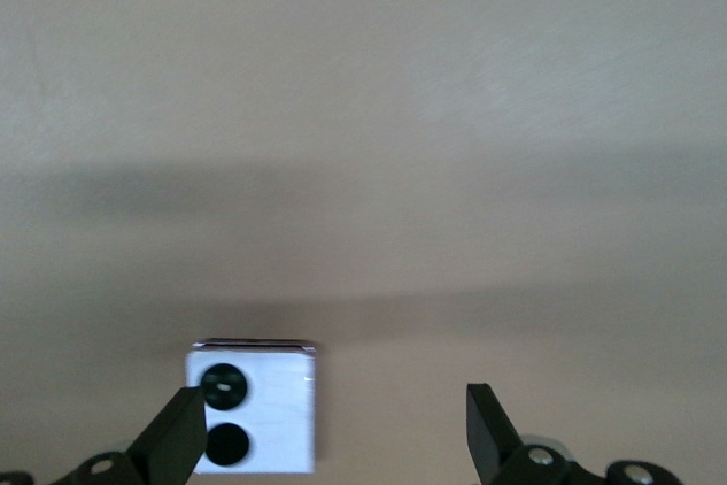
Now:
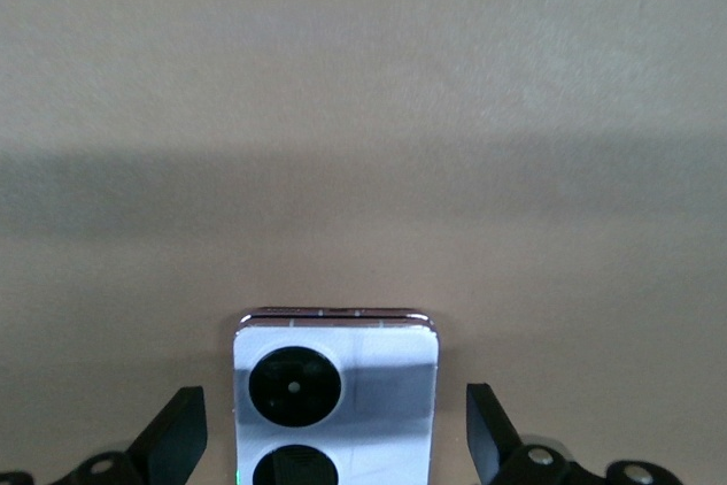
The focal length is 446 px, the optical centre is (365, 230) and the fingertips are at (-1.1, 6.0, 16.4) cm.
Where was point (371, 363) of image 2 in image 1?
[272, 374]
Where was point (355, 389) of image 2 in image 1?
[262, 390]
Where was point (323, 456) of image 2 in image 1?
[243, 431]
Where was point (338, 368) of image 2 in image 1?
[252, 377]
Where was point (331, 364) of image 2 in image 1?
[247, 374]
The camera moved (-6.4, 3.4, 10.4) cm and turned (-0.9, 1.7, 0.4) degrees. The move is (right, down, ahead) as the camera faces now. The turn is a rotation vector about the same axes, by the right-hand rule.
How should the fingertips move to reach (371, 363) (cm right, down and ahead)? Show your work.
Match in image 1: (272, 374)
Lens distortion: small
Without the rotation = (272, 374) rotated by (0.9, -1.7, -0.4) degrees = (260, 368)
Shift in x = 260 − 371 = -111 px
Pixels from centre = 260 − 365 = -105 px
Depth = (focal length × move right − pixels from centre × move ahead) ÷ shift = (446 × (-6.4) − (-105) × 10.4) ÷ (-111) = (-2854.4 − (-1092)) ÷ (-111) = -1762.4 ÷ (-111) = 15.9 cm
Right of the camera = (x − centre x) × depth ÷ focal length = (371 − 365) × 15.9 ÷ 446 = 0.2 cm
Down from the camera = (y − centre y) × depth ÷ focal length = (363 − 230) × 15.9 ÷ 446 = 4.7 cm
Offset = (right, down, depth) − fingertips = (0.2, 4.7, 15.9) − (-1.1, 6.0, 16.4) = (1.3, -1.3, -0.5) cm
Would the fingertips close on that exact spot? maybe
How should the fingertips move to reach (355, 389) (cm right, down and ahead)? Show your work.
Match in image 1: (262, 390)
Lens distortion: small
Without the rotation = (262, 390) rotated by (0.9, -1.7, -0.4) degrees = (250, 384)
Shift in x = 250 − 355 = -105 px
Pixels from centre = 250 − 365 = -115 px
Depth = (focal length × move right − pixels from centre × move ahead) ÷ shift = (446 × (-6.4) − (-115) × 10.4) ÷ (-105) = (-2854.4 − (-1196)) ÷ (-105) = -1658.4 ÷ (-105) = 15.8 cm
Right of the camera = (x − centre x) × depth ÷ focal length = (355 − 365) × 15.8 ÷ 446 = -0.4 cm
Down from the camera = (y − centre y) × depth ÷ focal length = (389 − 230) × 15.8 ÷ 446 = 5.6 cm
Offset = (right, down, depth) − fingertips = (-0.4, 5.6, 15.8) − (-1.1, 6.0, 16.4) = (0.7, -0.4, -0.6) cm
Would the fingertips close on that exact spot? yes
